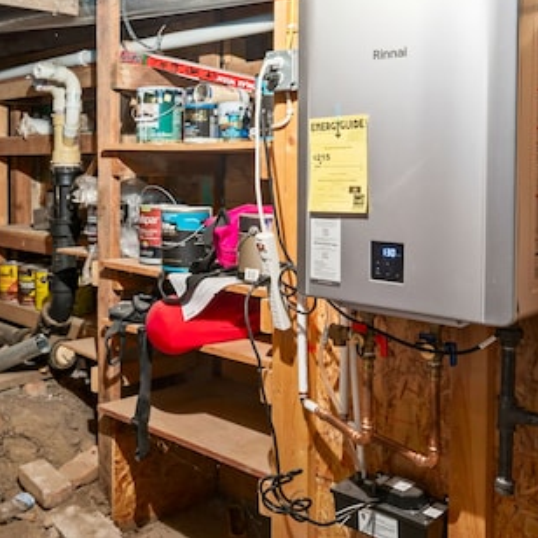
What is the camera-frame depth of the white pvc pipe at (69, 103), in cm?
302.7
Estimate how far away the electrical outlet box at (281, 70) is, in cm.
159.5
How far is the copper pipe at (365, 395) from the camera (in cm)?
148.0
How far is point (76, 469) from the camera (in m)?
2.596
